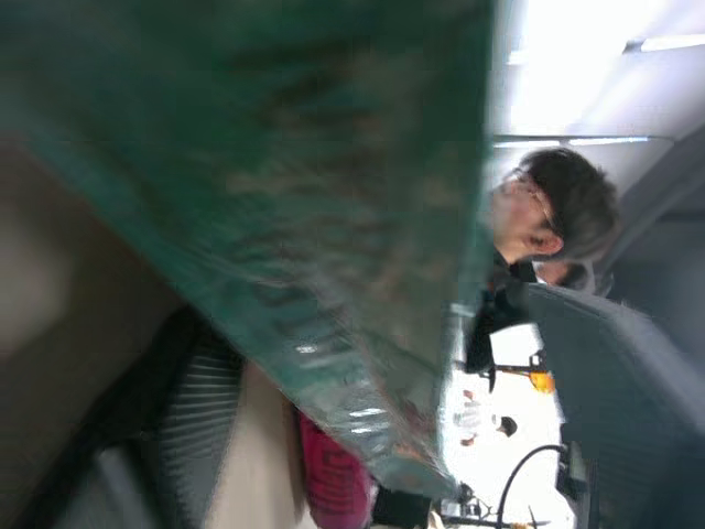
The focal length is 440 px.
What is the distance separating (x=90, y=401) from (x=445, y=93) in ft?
0.22

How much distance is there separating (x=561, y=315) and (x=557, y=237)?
2.660ft

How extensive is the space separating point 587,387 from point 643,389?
14 millimetres

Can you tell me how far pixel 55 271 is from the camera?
0.210ft

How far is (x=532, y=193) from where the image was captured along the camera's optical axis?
836mm

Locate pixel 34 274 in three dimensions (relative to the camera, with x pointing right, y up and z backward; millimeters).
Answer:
(-46, -1, -61)

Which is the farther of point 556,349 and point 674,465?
point 556,349

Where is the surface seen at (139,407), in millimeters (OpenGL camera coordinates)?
(-30, -20, -61)

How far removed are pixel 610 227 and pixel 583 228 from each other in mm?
60

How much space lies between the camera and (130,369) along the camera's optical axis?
0.07 meters

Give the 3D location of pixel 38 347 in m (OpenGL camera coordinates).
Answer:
(-0.045, -0.012, -0.061)

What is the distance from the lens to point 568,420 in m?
0.09

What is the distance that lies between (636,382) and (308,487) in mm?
152

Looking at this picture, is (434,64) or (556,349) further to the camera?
(556,349)

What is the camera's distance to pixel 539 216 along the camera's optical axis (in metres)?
0.83

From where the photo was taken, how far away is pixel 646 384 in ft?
0.21

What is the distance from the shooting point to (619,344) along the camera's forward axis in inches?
2.75

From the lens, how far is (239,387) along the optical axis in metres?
0.09

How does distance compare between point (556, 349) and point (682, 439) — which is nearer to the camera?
point (682, 439)

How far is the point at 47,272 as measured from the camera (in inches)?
2.48
